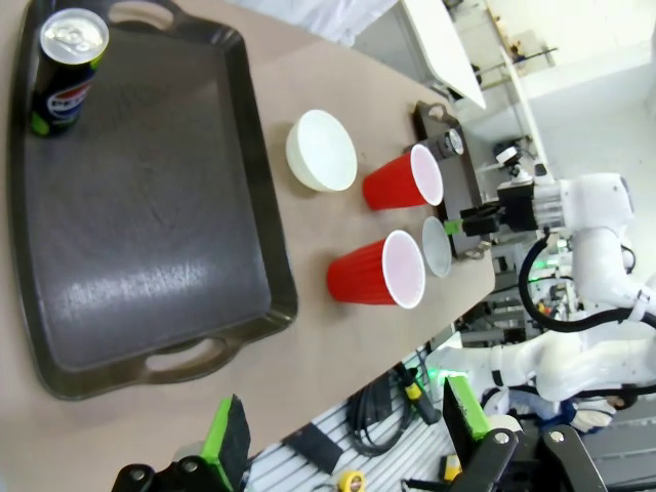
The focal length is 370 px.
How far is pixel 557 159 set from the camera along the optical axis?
4.584m

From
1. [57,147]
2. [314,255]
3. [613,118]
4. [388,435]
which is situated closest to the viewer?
[57,147]

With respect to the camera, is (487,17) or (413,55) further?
(487,17)

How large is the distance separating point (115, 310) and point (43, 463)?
15.8 cm

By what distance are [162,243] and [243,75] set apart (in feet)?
0.786

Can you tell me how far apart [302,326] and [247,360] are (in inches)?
3.79

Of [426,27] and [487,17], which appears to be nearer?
[426,27]

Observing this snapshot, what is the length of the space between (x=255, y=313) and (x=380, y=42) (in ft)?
4.028

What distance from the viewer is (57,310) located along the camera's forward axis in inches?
10.08

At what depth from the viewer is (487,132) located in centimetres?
476.1

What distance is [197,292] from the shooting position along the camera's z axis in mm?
369

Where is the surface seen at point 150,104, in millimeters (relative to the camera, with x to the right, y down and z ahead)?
(-185, -163, 353)

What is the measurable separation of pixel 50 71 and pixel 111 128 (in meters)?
0.130

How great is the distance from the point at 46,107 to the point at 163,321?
0.224 metres

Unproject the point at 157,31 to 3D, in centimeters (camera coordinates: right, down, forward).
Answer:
(-19.5, -26.6, 35.9)

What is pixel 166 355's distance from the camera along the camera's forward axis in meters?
0.329

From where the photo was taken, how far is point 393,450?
2.694ft

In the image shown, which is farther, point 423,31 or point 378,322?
point 423,31

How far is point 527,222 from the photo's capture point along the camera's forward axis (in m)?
0.511

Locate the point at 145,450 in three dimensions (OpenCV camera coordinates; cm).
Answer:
(-16.4, 18.5, 28.9)

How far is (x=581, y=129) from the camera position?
4.196m

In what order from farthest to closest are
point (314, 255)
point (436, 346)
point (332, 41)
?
point (436, 346), point (332, 41), point (314, 255)

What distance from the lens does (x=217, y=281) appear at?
0.390 metres
